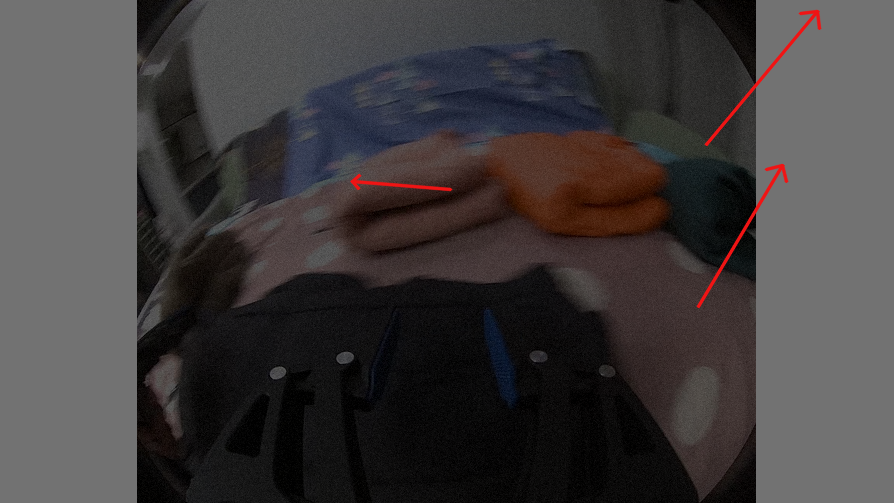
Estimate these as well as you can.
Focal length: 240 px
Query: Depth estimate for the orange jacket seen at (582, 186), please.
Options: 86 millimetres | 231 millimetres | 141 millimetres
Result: 231 millimetres
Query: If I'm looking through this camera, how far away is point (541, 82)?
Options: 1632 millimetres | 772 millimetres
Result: 772 millimetres
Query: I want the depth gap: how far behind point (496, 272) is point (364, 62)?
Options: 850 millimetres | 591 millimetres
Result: 591 millimetres
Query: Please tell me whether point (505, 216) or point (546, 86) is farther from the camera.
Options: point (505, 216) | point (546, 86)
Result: point (546, 86)
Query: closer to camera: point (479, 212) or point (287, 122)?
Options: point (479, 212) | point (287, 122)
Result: point (479, 212)
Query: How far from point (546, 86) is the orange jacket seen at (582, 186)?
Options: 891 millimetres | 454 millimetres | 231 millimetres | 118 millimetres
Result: 891 millimetres
